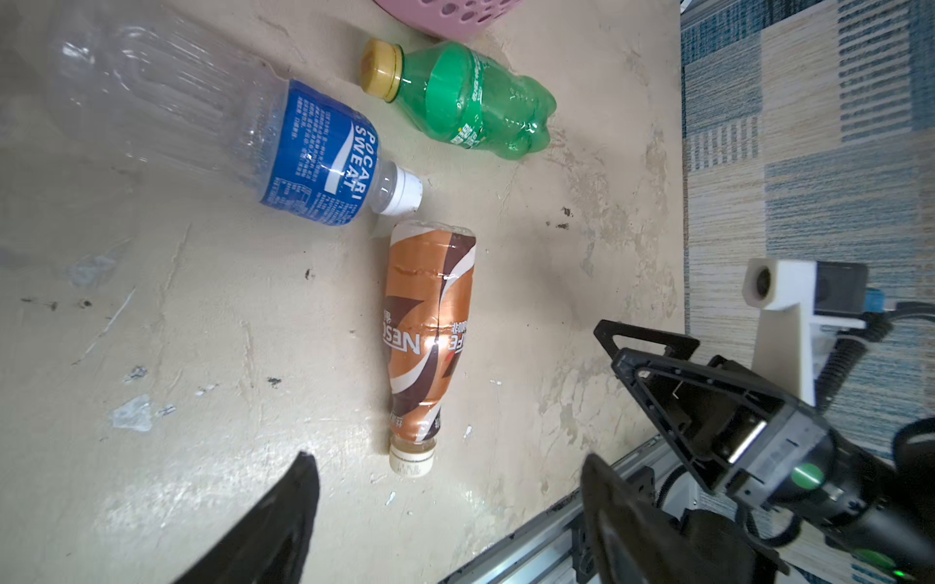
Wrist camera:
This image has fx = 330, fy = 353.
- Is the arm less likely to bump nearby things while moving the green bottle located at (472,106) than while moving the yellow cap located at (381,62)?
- no
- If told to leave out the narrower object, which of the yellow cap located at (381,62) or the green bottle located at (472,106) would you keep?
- the green bottle
